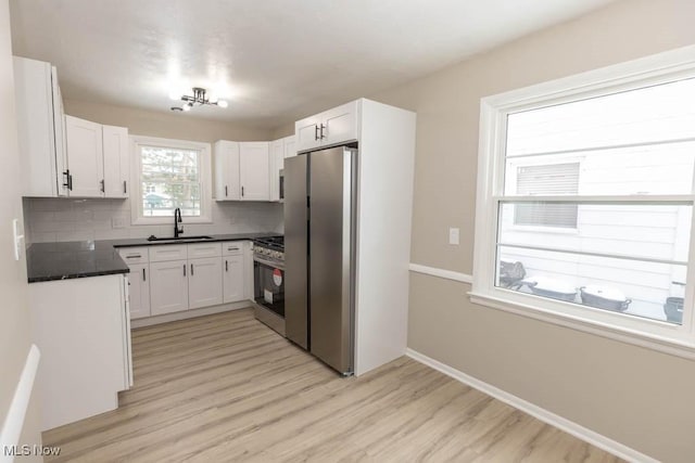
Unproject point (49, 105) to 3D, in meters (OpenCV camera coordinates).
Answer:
(-1.93, -0.82, 2.20)

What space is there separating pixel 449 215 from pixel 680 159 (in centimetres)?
134

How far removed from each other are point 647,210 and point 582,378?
1034mm

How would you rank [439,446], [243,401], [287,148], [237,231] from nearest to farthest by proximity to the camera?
1. [439,446]
2. [243,401]
3. [287,148]
4. [237,231]

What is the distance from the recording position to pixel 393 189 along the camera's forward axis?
2.84m

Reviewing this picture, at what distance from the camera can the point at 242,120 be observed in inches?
179

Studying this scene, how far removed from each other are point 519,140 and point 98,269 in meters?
2.93

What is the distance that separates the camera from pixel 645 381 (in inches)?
71.0

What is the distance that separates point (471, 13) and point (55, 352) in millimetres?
3155

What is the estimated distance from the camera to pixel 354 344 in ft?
8.93

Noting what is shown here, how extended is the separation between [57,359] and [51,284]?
0.46m

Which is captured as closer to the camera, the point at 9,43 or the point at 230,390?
the point at 9,43

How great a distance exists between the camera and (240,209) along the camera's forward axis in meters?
4.89

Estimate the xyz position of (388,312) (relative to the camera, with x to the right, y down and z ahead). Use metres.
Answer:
(0.35, 0.70, 2.92)

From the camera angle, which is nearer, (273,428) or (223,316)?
(273,428)

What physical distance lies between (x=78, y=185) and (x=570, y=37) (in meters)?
4.19

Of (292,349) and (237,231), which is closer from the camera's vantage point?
(292,349)

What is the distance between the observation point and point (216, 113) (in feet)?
13.6

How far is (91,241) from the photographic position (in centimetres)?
377

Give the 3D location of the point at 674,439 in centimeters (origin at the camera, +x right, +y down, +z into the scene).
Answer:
(166, 106, 172)

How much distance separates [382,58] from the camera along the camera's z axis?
2.53 meters

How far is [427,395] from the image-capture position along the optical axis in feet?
8.10

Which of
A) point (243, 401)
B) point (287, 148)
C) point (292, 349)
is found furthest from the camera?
point (287, 148)
